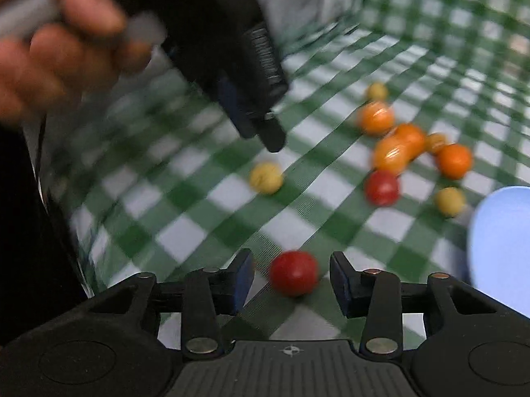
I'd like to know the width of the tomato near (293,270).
Something like 33 millimeters.
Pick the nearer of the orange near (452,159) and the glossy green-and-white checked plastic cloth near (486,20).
That would be the orange.
